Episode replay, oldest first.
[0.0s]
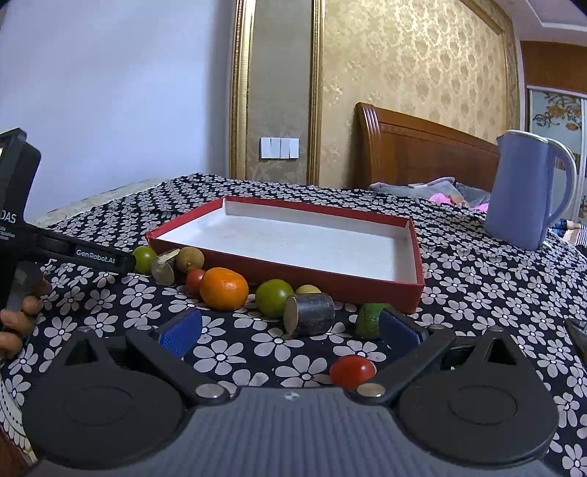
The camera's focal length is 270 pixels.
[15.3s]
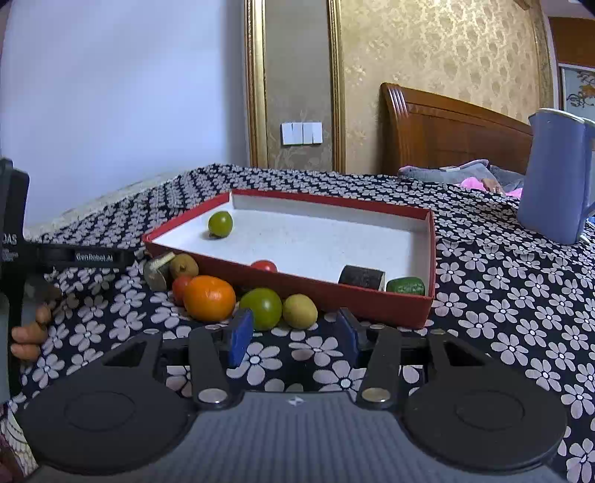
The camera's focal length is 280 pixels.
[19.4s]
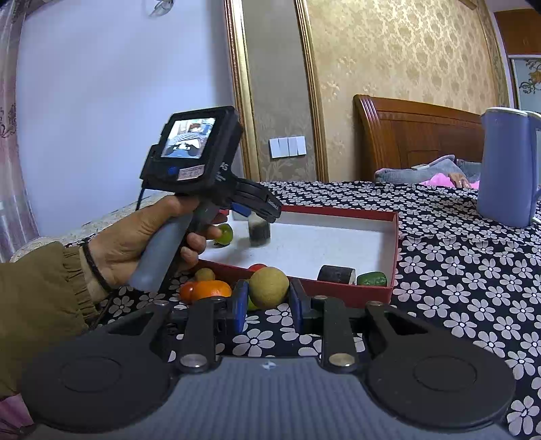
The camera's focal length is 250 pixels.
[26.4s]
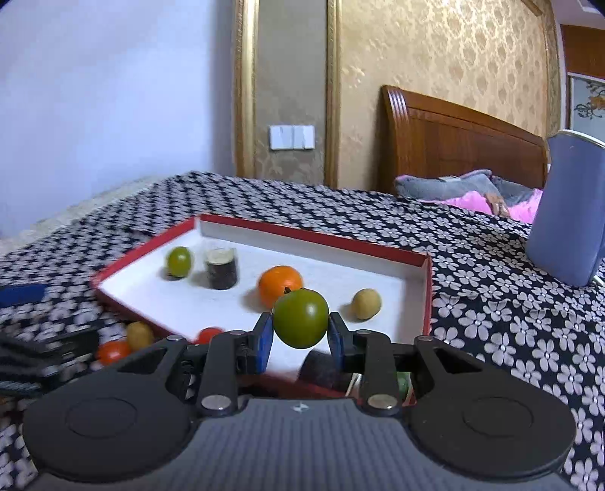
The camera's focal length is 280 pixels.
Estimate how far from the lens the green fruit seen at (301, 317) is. 13 cm
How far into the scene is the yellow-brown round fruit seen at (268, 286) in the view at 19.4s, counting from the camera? 13 cm
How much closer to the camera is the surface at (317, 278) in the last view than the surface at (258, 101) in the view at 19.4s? 74 cm
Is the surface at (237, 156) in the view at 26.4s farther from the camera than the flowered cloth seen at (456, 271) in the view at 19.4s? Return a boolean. true
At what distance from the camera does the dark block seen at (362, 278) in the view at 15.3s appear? 21 cm
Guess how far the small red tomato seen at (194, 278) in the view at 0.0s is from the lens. 25 cm
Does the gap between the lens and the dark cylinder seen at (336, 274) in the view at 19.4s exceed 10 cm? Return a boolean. true
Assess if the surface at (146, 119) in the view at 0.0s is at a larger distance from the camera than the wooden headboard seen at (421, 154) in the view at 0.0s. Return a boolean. false
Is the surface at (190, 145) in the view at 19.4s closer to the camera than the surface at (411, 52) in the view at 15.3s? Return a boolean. true
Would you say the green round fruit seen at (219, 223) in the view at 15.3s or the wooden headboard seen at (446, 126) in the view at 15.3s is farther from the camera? the wooden headboard
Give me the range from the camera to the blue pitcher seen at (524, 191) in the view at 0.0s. 38 cm
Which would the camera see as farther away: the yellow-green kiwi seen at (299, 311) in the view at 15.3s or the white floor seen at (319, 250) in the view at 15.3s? the white floor
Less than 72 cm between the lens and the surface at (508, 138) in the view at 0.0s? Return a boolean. true
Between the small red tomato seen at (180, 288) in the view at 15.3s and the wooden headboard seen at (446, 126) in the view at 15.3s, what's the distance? 150 cm
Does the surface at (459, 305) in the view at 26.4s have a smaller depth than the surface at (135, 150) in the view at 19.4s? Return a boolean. true
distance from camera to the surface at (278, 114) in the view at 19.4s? 109 cm
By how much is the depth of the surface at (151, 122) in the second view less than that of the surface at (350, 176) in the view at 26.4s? 29 cm
